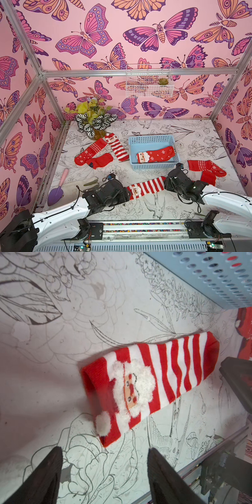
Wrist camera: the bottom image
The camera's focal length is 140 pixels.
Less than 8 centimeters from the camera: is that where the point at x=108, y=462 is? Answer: No.
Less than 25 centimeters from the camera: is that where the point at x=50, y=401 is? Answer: Yes.
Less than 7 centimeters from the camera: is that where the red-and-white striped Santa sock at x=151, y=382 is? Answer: No.
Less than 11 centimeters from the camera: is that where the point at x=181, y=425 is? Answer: No.
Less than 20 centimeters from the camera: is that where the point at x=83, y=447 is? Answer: Yes.
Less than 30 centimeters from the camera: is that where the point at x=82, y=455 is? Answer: Yes.
